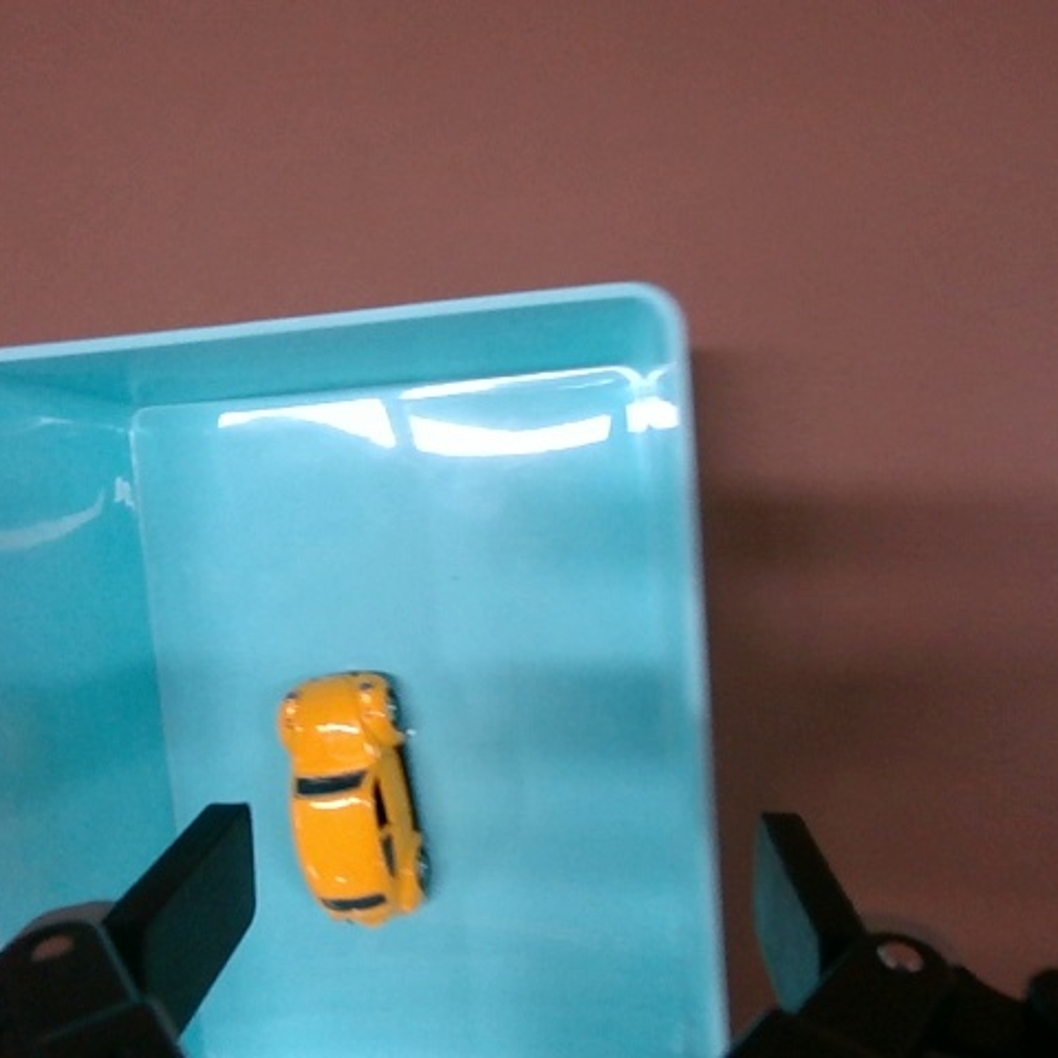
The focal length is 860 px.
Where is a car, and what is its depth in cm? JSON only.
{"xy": [355, 799], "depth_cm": 33.4}
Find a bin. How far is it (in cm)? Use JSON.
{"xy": [695, 662], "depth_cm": 28.6}
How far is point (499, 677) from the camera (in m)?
0.366
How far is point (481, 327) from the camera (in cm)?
27.3
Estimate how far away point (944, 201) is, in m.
0.336
